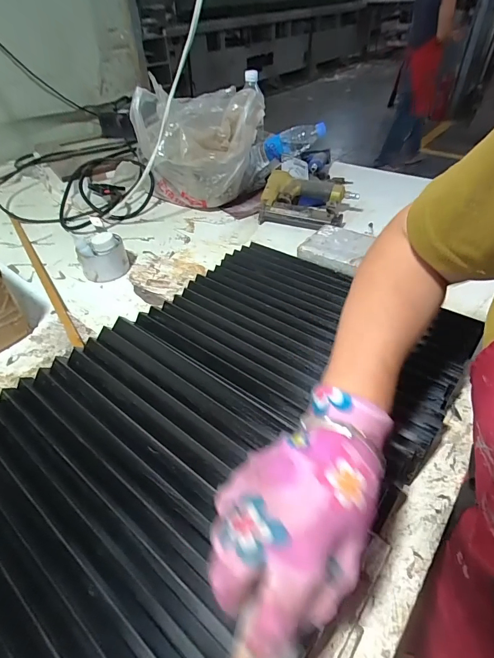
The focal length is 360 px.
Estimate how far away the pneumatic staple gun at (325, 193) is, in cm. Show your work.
Edges: (260, 196), (343, 206)
Physical size ≈ 18.2 cm
Apparent size = √((343 - 260)² + (206 - 196)²) = 84 px
Distance = focal length · physical size / apparent size = 360 · 18.2 / 84 = 78.0 cm
